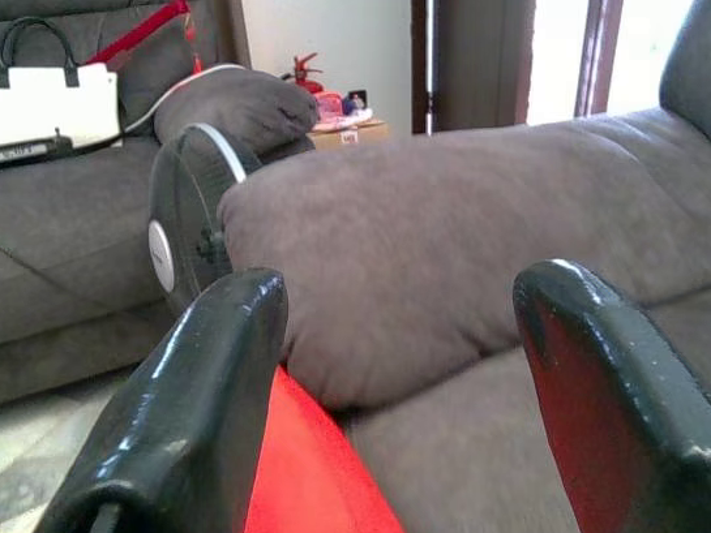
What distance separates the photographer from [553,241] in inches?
19.12

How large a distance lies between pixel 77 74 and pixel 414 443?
110.9cm

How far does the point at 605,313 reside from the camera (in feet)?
0.250

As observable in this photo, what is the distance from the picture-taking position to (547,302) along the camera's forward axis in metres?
0.088

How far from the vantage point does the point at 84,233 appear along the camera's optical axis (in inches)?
34.80

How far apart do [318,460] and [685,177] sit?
50.7cm

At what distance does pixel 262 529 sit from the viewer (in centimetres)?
31.2

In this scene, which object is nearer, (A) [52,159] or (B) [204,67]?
(A) [52,159]

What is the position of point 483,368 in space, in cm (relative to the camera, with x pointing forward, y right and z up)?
(44.4, 10.7, -8.4)

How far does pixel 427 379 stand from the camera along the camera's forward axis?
43.3 cm

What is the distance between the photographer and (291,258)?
42.8 centimetres

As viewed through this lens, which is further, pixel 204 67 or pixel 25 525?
pixel 204 67

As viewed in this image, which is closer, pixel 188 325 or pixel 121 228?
pixel 188 325

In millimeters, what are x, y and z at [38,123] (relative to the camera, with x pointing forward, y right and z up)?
(1065, -650, 294)

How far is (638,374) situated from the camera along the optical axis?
0.213 feet

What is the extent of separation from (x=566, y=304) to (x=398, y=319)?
0.341m

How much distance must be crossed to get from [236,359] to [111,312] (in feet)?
3.211

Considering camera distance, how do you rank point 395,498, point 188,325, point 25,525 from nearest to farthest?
1. point 188,325
2. point 395,498
3. point 25,525

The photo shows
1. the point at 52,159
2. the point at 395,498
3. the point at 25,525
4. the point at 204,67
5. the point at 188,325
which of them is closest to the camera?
the point at 188,325

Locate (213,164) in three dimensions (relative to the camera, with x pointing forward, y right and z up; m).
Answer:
(0.679, -0.184, 0.133)

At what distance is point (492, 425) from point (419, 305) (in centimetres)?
10.5

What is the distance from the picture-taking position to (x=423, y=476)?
368 millimetres

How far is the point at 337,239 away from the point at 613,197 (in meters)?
0.300
